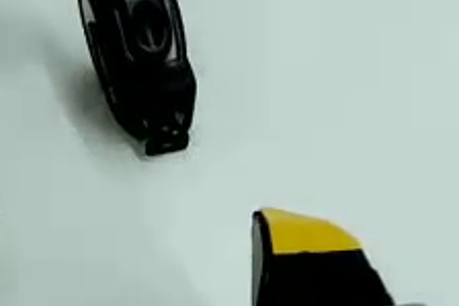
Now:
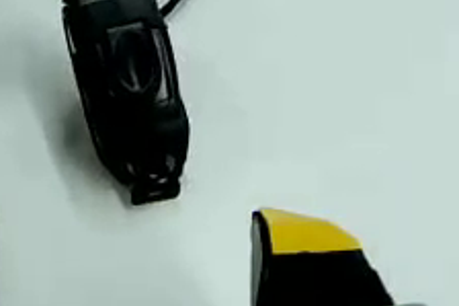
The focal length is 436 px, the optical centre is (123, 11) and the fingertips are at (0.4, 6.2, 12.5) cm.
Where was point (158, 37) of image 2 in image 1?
[169, 4]
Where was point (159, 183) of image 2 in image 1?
[171, 135]
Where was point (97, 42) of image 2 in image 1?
[115, 8]
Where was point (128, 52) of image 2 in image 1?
[143, 16]
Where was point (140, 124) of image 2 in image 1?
[152, 83]
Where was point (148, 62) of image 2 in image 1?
[161, 26]
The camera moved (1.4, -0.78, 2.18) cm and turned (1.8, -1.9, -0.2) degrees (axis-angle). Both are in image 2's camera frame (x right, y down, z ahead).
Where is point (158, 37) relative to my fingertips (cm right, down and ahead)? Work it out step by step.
Match in image 1: (169, 4)
Lens distortion: small
Corrected for the turn = (169, 4) rotated by (-1.8, 1.9, 0.2) degrees = (184, 18)
Parallax in x = 184 - 158 = 26 px
Pixels from centre = 184 - 123 = 61 px
Depth = (focal length · move right - pixels from centre · move ahead) / parallax = (436 · 1.4 - 61 · 2.18) / 26 = (610.4 - 132.98) / 26 = 477.42 / 26 = 18.4 cm
Right of the camera = (x - centre x) · depth / focal length = (158 - 123) · 18.4 / 436 = 1.5 cm
Down from the camera = (y - centre y) · depth / focal length = (37 - 11) · 18.4 / 436 = 1.1 cm
Offset = (right, down, depth) - fingertips = (1.5, 1.1, 18.4) - (0.4, 6.2, 12.5) = (1.1, -5.1, 5.9) cm
Would closing now pinch that exact spot? no
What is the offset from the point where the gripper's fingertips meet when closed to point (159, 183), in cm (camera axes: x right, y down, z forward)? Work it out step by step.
Match in image 1: (171, 135)
Lens distortion: too large to triangulate
Depth by eye ≈ 18.7 cm
Right of the camera ≈ 1.6 cm
Down from the camera ≈ 7.8 cm
Offset = (right, down, depth) - fingertips = (1.6, 7.8, 18.7) - (0.4, 6.2, 12.5) = (1.2, 1.6, 6.2) cm
Would closing now pinch that exact spot? no
